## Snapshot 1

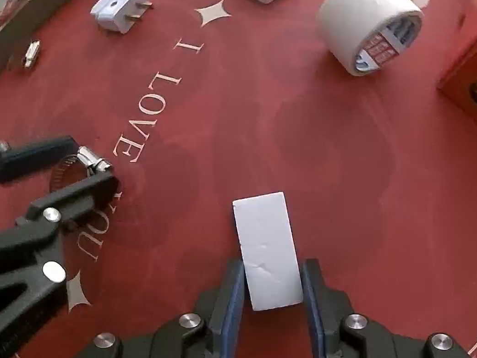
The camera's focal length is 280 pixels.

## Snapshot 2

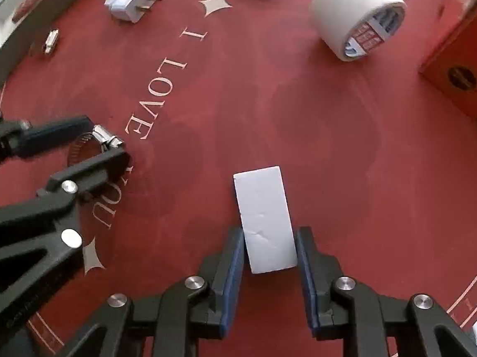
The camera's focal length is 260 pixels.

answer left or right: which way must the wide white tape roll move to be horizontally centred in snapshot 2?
Left
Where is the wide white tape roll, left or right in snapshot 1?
Right
